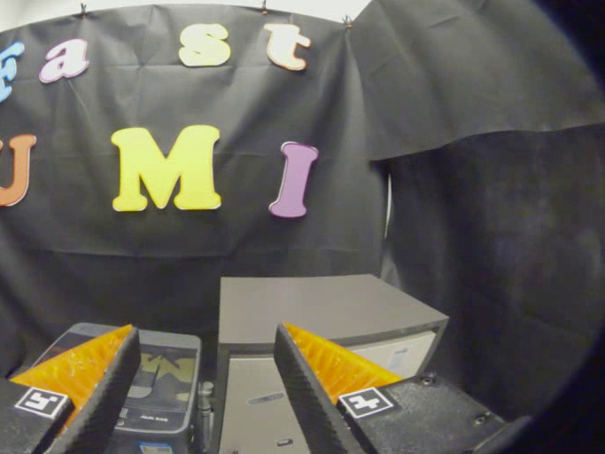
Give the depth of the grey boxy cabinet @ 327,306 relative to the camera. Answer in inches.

It's 20.4 in away.

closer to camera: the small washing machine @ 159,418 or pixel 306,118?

The small washing machine @ 159,418 is the nearer one.

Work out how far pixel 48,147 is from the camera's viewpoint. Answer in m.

Roughly 0.666 m.

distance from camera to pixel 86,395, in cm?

Around 5.9 cm.

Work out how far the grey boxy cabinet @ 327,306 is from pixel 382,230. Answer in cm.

About 62.8 cm.

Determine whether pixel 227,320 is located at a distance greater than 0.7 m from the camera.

Nope

